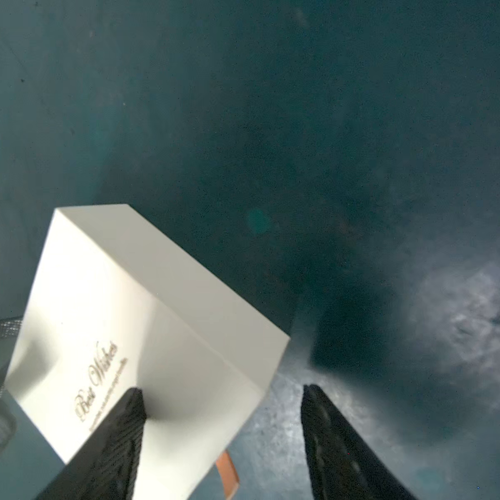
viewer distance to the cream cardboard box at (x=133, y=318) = 4 inches
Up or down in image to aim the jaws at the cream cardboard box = Up
